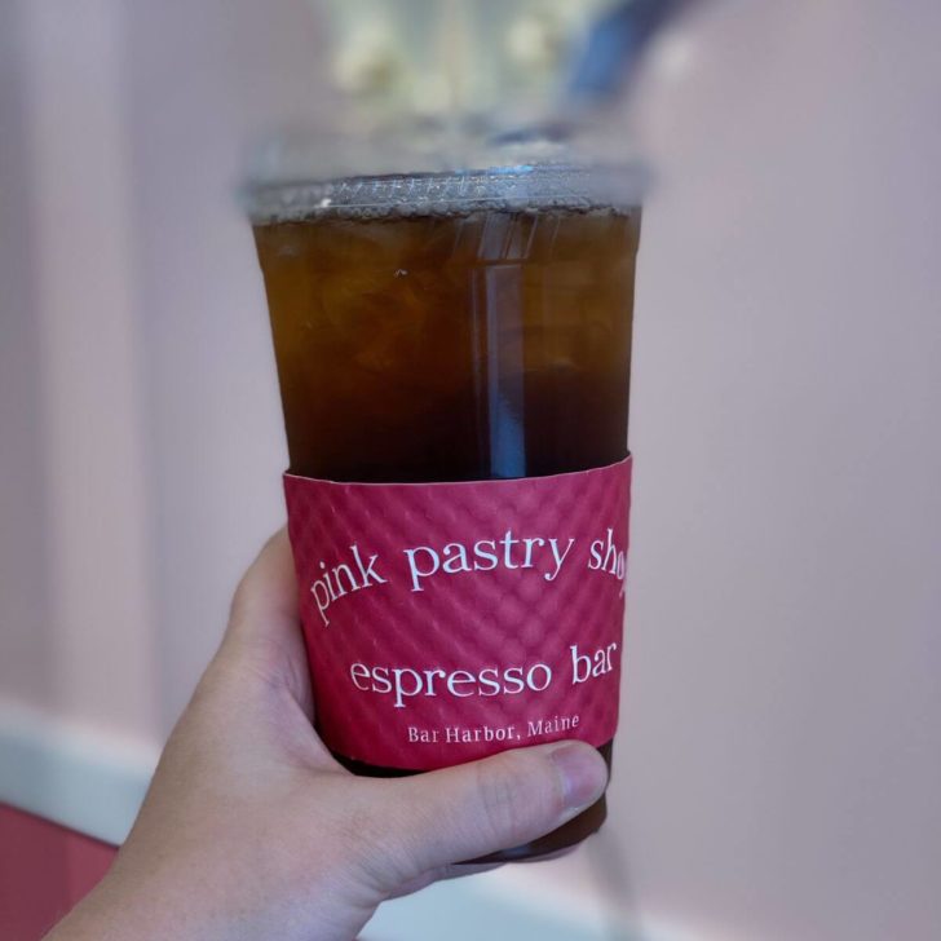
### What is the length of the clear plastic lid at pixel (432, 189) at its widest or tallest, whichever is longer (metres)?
It comes to about 0.101 m.

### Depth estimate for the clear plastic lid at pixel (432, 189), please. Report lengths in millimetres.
About 379 mm.

